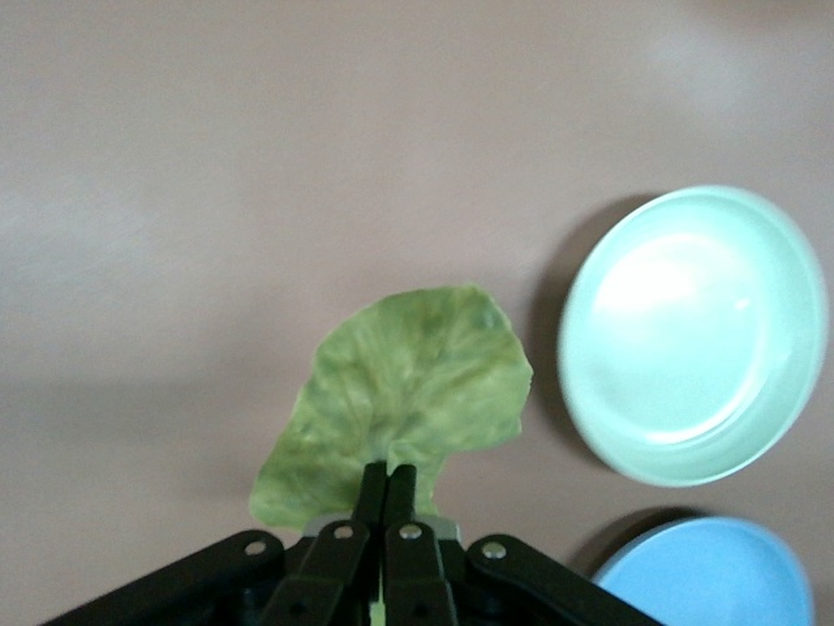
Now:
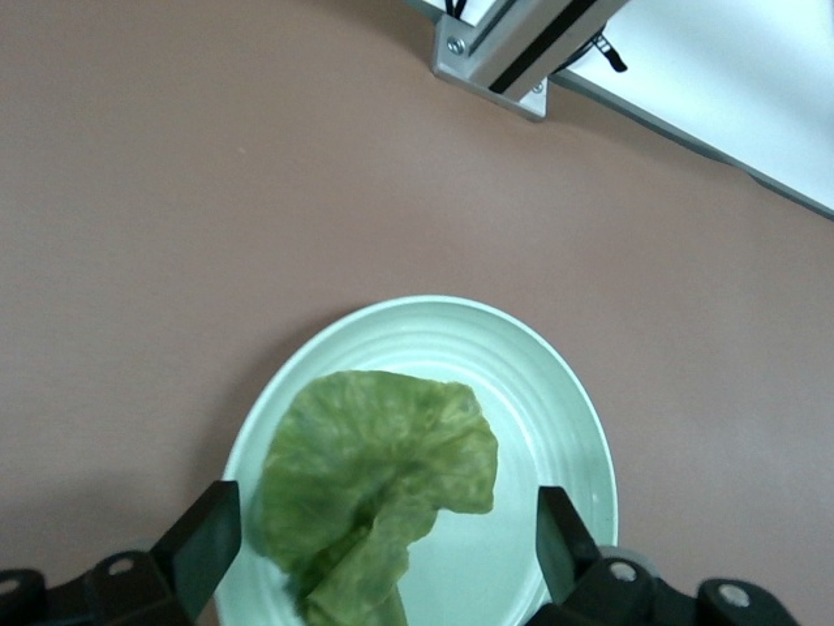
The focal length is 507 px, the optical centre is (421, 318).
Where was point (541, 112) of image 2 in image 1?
out of view
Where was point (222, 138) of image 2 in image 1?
[525, 83]
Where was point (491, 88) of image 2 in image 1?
out of view
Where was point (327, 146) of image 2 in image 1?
[596, 72]
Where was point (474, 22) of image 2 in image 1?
out of view
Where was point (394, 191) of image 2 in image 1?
[647, 100]
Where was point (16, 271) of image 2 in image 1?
[424, 202]
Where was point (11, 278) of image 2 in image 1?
[422, 206]
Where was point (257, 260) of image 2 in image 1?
[554, 173]
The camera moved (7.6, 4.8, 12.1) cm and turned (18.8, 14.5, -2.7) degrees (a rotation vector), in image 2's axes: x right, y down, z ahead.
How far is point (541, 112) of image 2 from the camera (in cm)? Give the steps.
In image 1: out of view, so can't triangulate
Depth ≈ 31.8 cm
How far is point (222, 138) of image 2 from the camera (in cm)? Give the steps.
In image 1: (525, 83)
Lens distortion: small
Without the rotation = (525, 83) rotated by (-18.8, -14.5, 2.7) degrees = (397, 269)
Disparity in x = 397 − 222 = 175 px
Pixels from centre = 397 − 421 = -24 px
Depth = (focal length × move right − pixels from centre × move ahead) / disparity = (507 × 7.6 − (-24) × 12.1) / 175 = (3853.2 − (-290.4)) / 175 = 4143.6 / 175 = 23.7 cm
